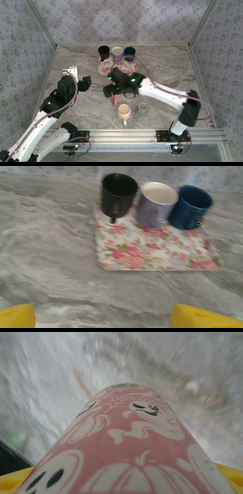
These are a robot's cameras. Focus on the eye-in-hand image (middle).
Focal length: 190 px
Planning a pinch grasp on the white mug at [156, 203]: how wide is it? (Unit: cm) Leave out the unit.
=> 8.0
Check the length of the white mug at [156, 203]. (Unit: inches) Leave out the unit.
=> 4.5
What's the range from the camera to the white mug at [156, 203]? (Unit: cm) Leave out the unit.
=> 43.2
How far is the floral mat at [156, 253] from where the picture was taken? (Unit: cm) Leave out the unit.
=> 45.7
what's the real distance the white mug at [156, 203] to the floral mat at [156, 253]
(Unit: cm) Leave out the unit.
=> 11.6
